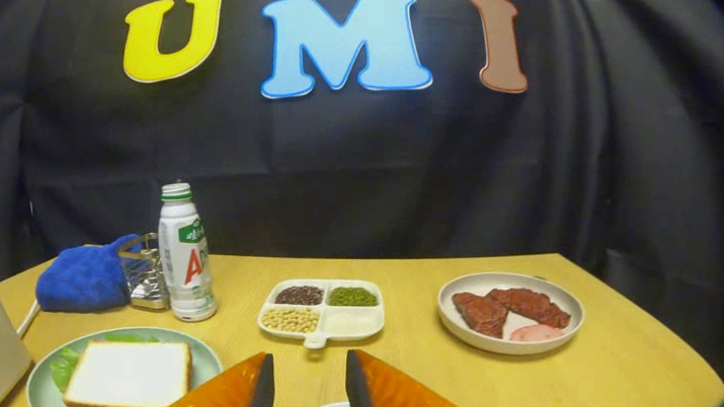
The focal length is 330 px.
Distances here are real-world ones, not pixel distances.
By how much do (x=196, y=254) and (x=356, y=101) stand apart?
460mm

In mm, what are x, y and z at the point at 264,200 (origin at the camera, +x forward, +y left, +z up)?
(684, 206, 8)

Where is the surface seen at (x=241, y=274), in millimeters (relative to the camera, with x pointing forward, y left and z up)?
(556, 215, -147)

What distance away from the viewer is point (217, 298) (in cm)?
45.9

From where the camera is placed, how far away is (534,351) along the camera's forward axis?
29.5cm

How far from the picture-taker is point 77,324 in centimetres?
30.5

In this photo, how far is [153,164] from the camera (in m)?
0.675

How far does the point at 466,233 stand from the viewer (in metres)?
0.705

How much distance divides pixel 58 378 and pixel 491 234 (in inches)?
31.33

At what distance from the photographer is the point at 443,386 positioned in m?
0.271

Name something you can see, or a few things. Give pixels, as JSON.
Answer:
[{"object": "green plate", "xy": [44, 399]}]

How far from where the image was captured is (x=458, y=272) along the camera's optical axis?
0.564 metres

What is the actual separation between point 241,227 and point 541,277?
2.042 feet

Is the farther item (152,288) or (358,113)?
(358,113)

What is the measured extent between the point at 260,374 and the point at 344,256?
1.965ft

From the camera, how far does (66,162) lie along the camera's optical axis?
66.3cm

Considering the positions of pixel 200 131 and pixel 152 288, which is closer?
pixel 152 288
